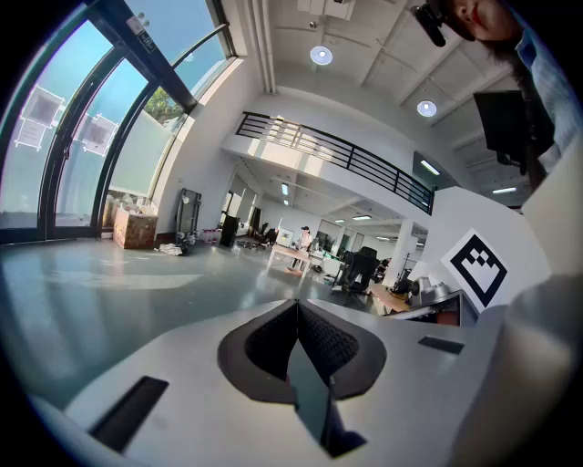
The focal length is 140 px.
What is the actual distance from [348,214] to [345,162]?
235.0 centimetres

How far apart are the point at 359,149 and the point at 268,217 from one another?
399.6 centimetres

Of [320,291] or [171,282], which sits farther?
[320,291]

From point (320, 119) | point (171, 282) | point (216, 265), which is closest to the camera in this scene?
point (171, 282)

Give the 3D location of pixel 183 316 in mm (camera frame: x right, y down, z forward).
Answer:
(-930, 698, 871)

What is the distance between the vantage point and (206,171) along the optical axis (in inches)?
108.52

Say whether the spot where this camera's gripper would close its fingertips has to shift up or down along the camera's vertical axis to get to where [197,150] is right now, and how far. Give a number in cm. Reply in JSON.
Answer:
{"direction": "up", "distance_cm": 171.2}

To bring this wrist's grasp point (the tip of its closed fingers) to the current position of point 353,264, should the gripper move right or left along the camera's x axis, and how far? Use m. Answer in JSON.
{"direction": "right", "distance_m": 1.099}

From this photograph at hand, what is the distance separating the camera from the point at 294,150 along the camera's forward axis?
2963mm

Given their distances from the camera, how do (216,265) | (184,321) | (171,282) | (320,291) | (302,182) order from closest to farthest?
1. (184,321)
2. (171,282)
3. (216,265)
4. (320,291)
5. (302,182)

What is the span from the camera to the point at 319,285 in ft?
9.545

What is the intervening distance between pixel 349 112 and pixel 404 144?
1.951 meters

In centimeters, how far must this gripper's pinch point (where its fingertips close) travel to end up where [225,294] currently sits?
172.4

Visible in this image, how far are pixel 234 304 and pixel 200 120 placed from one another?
10.358 ft

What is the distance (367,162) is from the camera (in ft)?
10.375

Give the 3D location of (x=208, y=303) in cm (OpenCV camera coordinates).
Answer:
(-87.3, 71.3, 118.2)

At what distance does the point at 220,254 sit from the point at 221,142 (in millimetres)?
2683

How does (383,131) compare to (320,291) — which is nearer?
(320,291)

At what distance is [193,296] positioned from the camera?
3.821 ft

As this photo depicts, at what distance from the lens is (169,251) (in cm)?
174.6

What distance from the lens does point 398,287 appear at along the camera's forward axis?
107.9cm

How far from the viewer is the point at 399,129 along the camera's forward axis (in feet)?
9.583

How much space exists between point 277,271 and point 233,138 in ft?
11.267

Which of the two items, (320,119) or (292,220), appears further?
(292,220)

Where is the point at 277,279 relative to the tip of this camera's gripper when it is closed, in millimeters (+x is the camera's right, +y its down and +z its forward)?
(-327, 833, 2441)

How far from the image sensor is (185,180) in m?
2.220

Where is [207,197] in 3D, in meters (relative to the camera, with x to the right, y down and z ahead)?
(-2.237, -0.925, 3.156)
